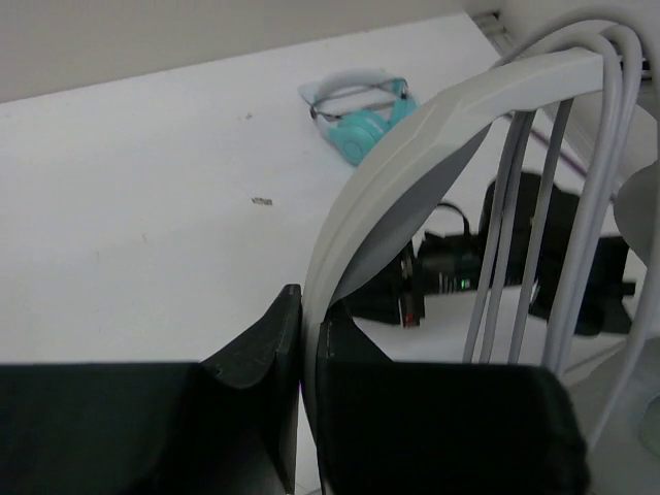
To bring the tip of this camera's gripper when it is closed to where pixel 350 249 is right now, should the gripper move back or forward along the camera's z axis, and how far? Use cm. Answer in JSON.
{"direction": "back", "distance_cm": 4.7}

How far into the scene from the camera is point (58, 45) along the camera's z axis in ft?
1.97

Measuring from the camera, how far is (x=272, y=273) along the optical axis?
1.846ft

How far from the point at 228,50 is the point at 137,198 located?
0.32 meters

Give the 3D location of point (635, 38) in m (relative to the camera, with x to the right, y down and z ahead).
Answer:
(0.074, -0.051, 0.097)

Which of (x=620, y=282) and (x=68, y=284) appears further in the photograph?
(x=68, y=284)

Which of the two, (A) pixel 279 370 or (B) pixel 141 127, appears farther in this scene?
(B) pixel 141 127

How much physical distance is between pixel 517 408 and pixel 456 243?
351mm

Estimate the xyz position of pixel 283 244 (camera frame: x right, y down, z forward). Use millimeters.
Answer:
(-67, -9, 582)

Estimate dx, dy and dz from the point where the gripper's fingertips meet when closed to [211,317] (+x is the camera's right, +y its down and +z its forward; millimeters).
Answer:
(-148, 69, 379)

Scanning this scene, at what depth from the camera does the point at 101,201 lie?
1.918 ft

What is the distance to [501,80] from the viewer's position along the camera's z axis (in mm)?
93

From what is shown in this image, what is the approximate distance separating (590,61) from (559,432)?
0.312 feet

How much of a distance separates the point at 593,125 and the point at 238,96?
0.64 metres

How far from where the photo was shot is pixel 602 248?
32.8 cm

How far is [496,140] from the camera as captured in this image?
0.70 metres

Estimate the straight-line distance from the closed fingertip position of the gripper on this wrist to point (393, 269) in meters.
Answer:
0.23

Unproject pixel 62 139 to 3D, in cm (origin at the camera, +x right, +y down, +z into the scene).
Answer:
(-41.6, -17.3, 62.2)

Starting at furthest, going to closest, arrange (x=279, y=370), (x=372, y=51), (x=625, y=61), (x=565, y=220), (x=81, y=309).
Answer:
1. (x=372, y=51)
2. (x=81, y=309)
3. (x=565, y=220)
4. (x=625, y=61)
5. (x=279, y=370)

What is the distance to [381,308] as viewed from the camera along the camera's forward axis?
0.41 metres

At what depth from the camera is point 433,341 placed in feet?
1.78

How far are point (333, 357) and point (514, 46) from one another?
3.149ft

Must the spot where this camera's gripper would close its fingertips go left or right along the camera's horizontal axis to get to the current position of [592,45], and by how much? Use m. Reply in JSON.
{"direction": "right", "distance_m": 0.069}

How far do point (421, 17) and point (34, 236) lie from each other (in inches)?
31.16

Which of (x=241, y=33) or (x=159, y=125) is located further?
(x=241, y=33)

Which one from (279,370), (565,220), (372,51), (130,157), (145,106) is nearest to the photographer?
(279,370)

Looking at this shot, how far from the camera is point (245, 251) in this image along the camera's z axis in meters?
0.57
